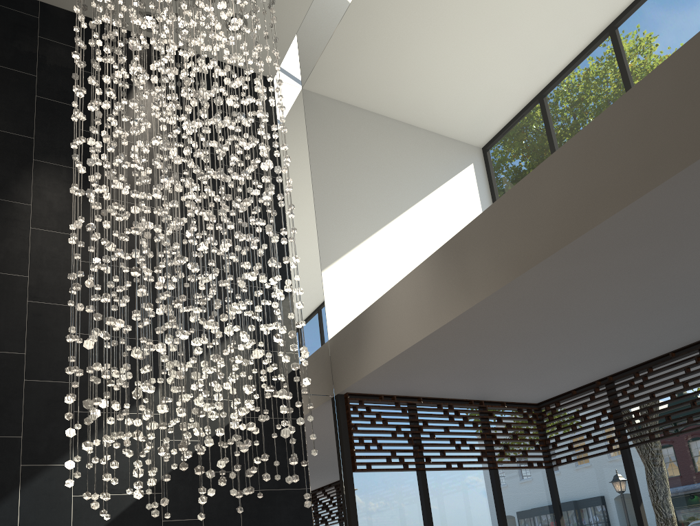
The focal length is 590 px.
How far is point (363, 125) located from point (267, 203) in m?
3.24

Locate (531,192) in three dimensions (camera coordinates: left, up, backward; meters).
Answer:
(-0.95, 0.35, -3.28)

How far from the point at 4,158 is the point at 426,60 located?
3.79 metres

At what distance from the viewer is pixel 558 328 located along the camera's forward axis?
3.99 m

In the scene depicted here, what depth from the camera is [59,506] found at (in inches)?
136

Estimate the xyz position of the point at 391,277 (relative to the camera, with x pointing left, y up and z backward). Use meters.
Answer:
(-0.40, -0.15, -5.76)

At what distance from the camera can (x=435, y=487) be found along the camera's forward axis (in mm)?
4859

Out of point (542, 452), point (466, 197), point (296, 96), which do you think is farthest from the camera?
point (466, 197)

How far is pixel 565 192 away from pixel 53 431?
3.33 metres

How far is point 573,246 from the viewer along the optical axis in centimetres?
301

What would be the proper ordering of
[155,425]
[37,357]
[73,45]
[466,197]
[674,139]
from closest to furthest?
[674,139], [155,425], [37,357], [73,45], [466,197]

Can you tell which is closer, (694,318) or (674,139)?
(674,139)

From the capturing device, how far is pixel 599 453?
16.6 ft

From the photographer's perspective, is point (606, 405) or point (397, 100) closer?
point (606, 405)

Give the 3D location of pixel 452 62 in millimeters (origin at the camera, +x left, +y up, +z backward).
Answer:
(-976, 1851, -6278)

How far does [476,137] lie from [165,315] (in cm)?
433

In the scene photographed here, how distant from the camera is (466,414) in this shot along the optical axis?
541 cm

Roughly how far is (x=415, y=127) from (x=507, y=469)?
3790 millimetres

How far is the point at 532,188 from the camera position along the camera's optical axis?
129 inches

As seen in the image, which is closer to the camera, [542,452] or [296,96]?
[542,452]

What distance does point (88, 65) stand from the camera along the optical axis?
205 inches

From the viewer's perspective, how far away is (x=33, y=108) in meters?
4.77

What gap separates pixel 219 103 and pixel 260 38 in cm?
252
